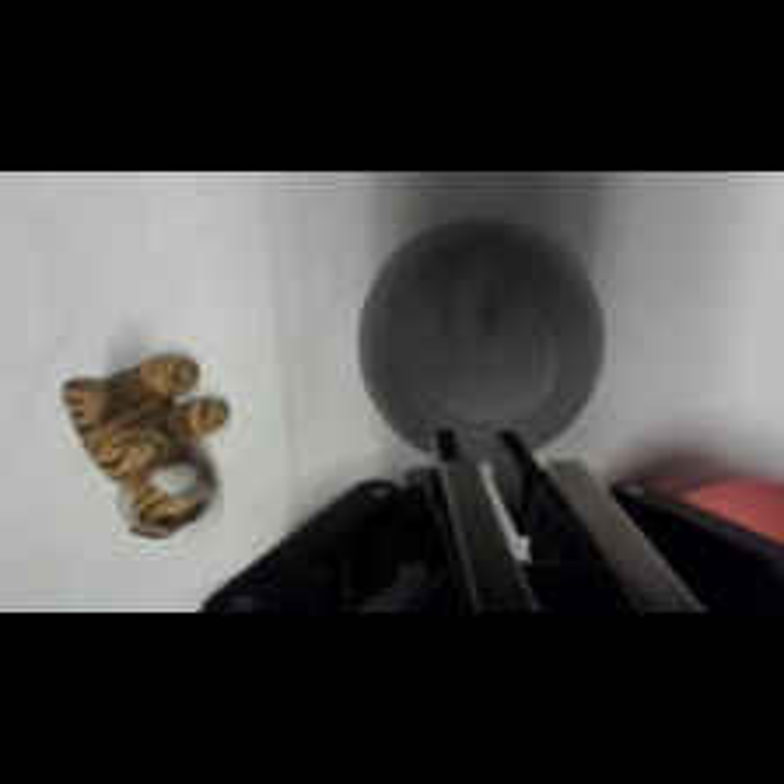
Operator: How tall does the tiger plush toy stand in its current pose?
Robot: 3.0 in
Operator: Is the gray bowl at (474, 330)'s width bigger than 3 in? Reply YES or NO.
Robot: YES
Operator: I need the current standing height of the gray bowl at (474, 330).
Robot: 2.5 in
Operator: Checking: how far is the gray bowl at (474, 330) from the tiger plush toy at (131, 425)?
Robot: 9.6 in
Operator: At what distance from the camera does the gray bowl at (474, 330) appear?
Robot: 9.7 in
